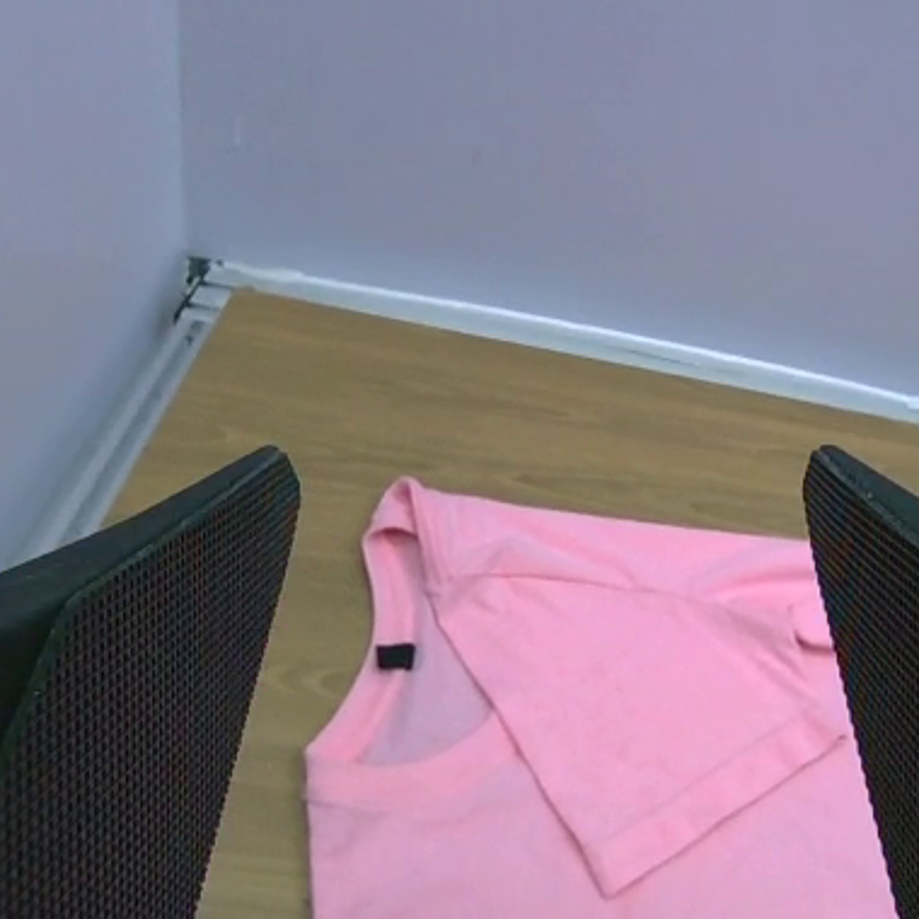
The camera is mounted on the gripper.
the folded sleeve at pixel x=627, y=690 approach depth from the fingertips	101 mm.
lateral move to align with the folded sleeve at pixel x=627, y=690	Right: 29 mm.
